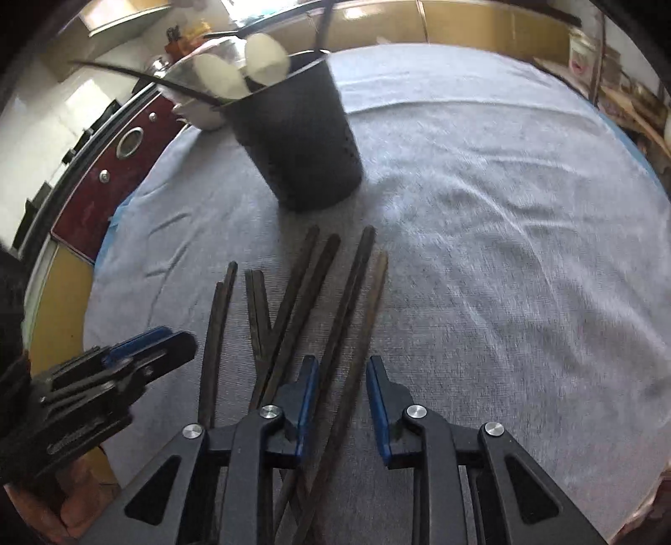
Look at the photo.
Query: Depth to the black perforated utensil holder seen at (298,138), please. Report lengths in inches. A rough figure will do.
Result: 5in.
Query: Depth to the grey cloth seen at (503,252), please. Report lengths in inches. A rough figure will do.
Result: 5in.
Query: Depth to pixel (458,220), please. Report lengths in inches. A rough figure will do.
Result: 6in.
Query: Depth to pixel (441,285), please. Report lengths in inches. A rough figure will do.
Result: 5in.
